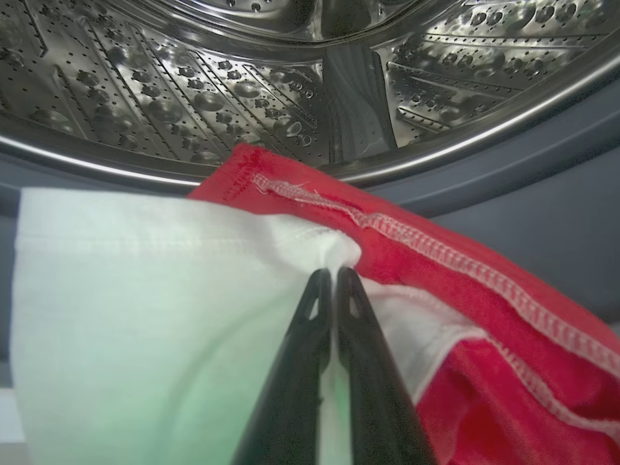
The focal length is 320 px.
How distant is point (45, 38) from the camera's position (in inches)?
10.38

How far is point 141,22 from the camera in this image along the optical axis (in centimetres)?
30.6

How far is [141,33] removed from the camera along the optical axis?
12.12 inches

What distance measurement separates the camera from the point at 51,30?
0.269m

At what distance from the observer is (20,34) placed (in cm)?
25.1

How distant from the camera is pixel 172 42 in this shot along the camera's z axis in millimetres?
318

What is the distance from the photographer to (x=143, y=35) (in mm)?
309

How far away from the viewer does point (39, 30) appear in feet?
0.861
